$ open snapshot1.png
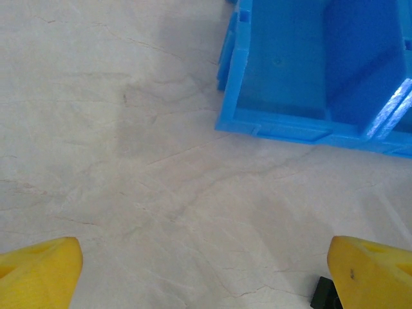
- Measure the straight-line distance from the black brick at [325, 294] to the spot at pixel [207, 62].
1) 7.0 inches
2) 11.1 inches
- 2
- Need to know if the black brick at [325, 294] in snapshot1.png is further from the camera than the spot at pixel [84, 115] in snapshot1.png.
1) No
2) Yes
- 1
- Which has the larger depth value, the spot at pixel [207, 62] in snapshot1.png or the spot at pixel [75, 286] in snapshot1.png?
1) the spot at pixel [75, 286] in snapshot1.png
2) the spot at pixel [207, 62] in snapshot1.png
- 2
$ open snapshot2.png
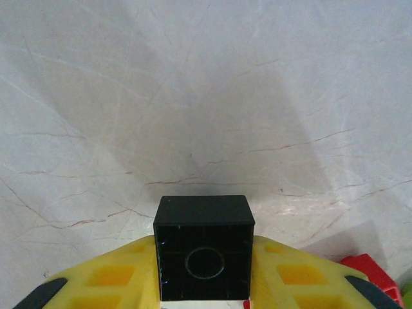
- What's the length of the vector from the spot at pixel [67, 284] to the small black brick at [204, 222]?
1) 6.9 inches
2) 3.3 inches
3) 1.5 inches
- 3
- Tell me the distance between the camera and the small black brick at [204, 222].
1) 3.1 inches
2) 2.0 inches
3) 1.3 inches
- 1
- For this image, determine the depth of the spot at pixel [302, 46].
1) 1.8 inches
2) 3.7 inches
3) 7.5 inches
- 2
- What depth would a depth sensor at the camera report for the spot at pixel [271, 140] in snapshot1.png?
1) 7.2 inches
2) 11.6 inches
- 2
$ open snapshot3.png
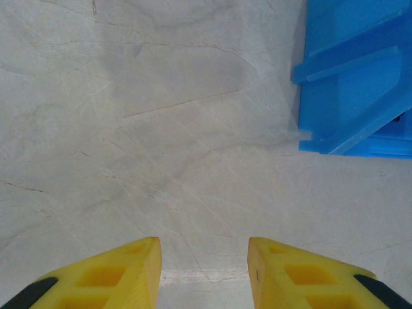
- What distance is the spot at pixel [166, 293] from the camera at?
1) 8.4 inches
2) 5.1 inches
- 1
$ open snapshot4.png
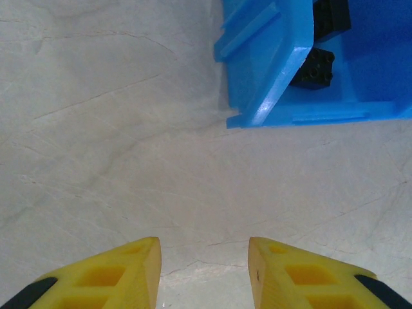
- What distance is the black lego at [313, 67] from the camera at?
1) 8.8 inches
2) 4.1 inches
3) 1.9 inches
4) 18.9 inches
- 1
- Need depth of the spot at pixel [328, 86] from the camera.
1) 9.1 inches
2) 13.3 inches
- 1
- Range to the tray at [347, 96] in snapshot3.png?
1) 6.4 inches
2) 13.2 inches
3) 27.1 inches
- 1
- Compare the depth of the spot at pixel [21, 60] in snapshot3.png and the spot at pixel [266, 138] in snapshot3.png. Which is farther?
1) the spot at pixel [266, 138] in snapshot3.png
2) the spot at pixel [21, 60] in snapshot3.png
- 1
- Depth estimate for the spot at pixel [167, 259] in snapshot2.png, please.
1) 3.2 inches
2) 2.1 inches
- 1
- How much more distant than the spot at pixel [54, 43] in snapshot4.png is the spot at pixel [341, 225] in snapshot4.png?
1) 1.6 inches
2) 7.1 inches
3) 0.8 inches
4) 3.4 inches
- 4
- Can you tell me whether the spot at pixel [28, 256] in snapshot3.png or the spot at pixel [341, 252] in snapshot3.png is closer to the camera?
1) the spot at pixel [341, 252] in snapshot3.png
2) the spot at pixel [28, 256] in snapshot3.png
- 2
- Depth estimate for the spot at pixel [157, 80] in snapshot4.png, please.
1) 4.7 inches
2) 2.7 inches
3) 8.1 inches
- 3
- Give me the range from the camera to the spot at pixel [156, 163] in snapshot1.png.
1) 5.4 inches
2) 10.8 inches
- 2
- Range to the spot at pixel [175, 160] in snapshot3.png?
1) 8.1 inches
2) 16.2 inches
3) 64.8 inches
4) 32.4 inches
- 1
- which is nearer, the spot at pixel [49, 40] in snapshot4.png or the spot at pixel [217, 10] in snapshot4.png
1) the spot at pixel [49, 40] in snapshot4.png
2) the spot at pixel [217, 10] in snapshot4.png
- 1
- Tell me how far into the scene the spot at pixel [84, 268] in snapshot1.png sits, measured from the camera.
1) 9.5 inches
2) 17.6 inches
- 1
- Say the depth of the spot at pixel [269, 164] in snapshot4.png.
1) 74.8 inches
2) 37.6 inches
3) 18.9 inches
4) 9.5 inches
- 4
